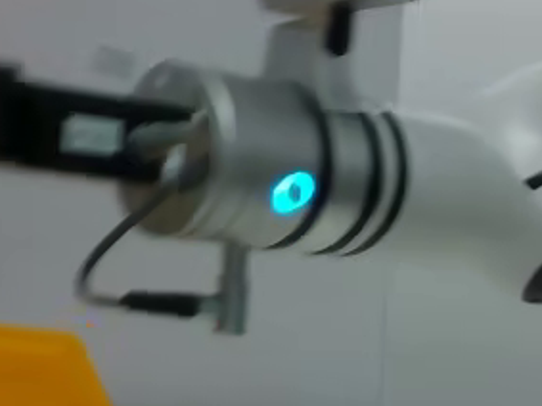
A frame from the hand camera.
Depth estimate for point (361, 336), please. Roughly is fine. Don't use digits.
Eight hundred twenty-one millimetres.
Could you work out the distance between point (412, 349) and point (483, 320)? Roughly is fine. Don't use digits.
One hundred fifty-one millimetres.
Point (483, 320) and point (81, 54): which one is nearer to the camera?
Point (81, 54).
Distance from camera: which is greater, point (146, 58) or point (412, 349)?
Point (412, 349).
How far off is point (349, 364) from whoever took this picture? Roughly is fine. Don't use digits.
Eight hundred twenty-two millimetres.
What's the camera's distance to point (27, 6)? Roughly is fine. Don't use digits.
Eight hundred forty-two millimetres.
Distance between point (349, 364) and point (146, 58) please
Roughly is fine. Don't use digits.
Two hundred sixty millimetres.
